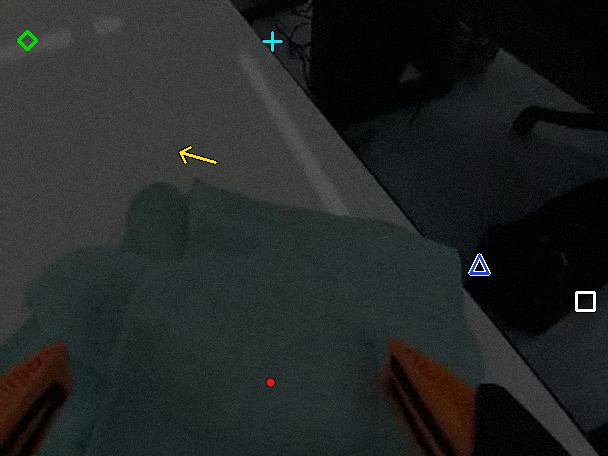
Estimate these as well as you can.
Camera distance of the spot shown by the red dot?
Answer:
16.4 centimetres
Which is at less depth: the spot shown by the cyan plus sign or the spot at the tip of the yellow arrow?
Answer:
the spot at the tip of the yellow arrow
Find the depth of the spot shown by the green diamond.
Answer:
38.9 centimetres
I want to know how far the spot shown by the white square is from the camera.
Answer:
117.9 centimetres
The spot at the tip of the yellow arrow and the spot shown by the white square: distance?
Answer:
119.2 centimetres
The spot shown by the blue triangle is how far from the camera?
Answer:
110.9 centimetres
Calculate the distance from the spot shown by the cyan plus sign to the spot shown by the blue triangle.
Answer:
124.5 centimetres
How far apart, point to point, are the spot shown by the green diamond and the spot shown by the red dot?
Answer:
42.4 centimetres
